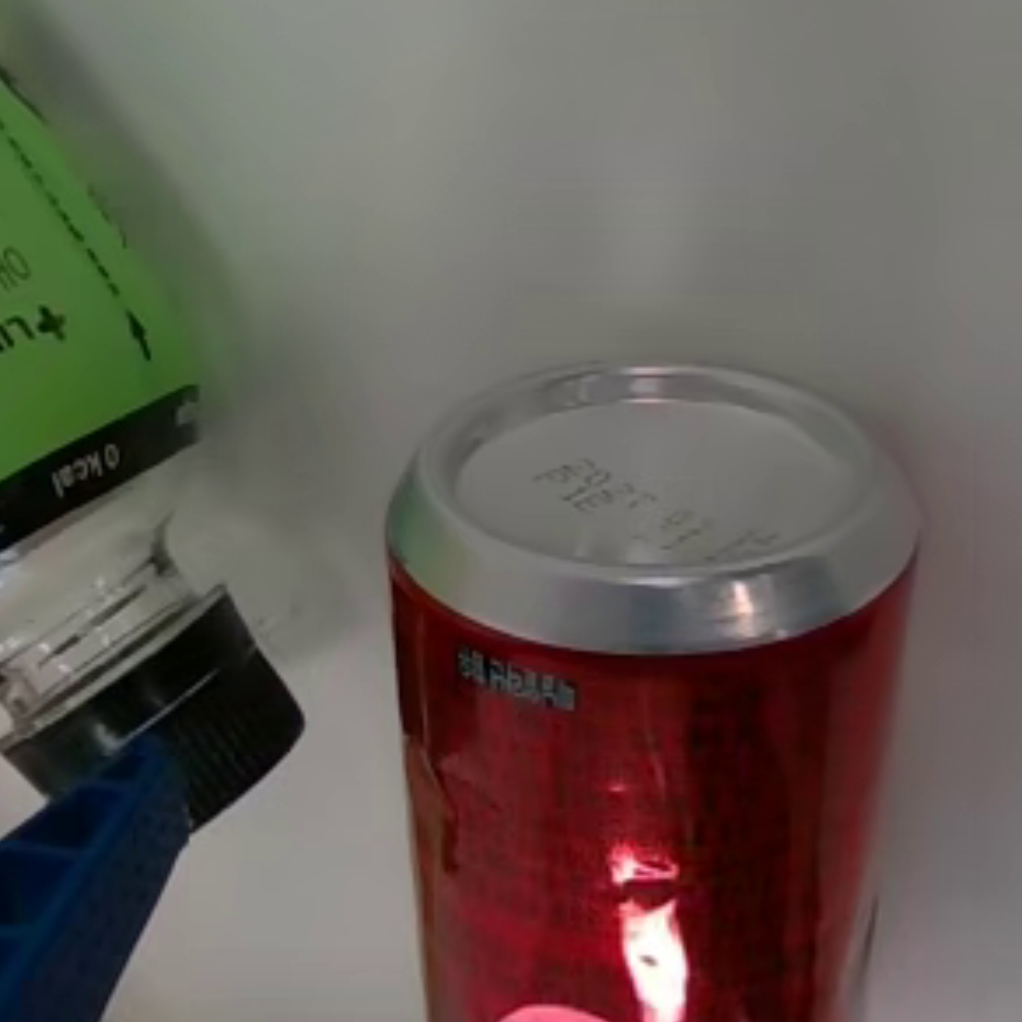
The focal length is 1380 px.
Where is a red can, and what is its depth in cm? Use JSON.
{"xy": [649, 852], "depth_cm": 12.3}
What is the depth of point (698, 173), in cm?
15.3
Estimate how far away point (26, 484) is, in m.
0.147
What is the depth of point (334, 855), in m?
0.223
